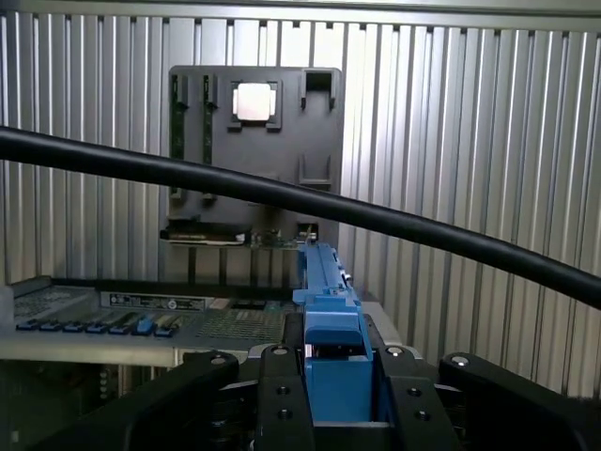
At what distance from the camera does the grey holder at pixel 282,151 appear, in millimetres?
441 mm
I need to know which of the spot at 308,365 and the spot at 229,65 is farther from the camera.
the spot at 229,65
Could you estimate how far the spot at 107,190 is from the camera, in millimetres?
457 mm
The spot at 285,37 — depth, in millimetres?
440 mm
What's the as-the-crow-flies distance from the grey holder at pixel 282,151 to the spot at 308,365, in millimetres?
356 mm
How far away does the spot at 447,149 sit from the point where this was shot, in millimetres?
445 mm
How far does the camera sit from the spot at 84,262, in millimetres?
463 mm
